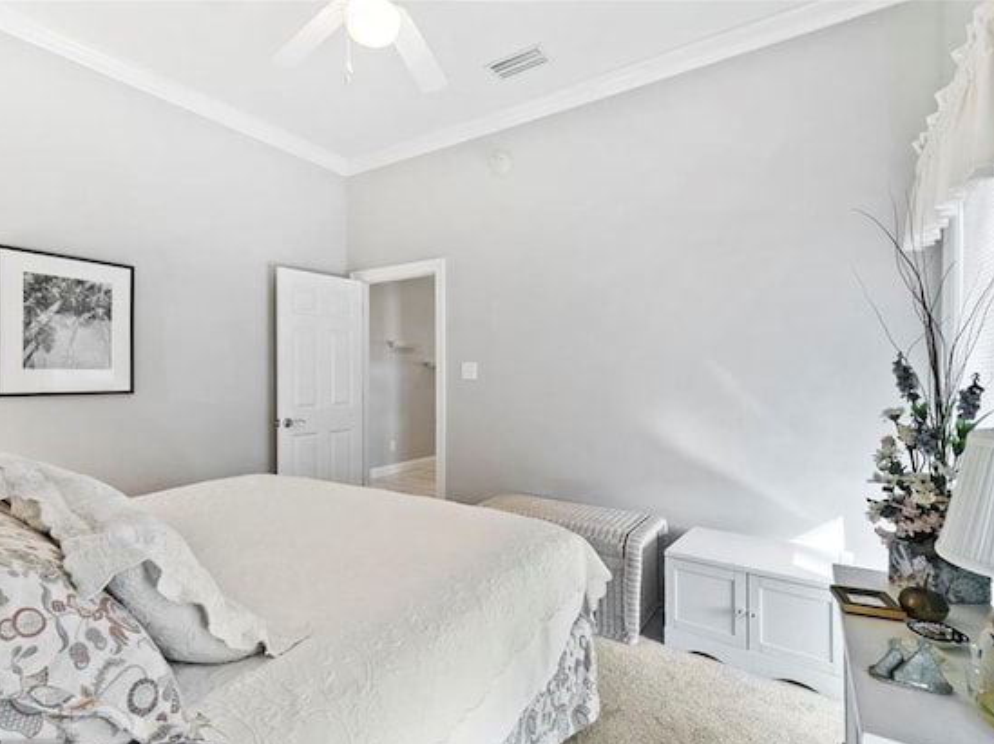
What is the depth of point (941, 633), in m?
1.16
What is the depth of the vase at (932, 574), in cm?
132.4
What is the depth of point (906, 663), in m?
1.03
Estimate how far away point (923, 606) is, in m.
1.23
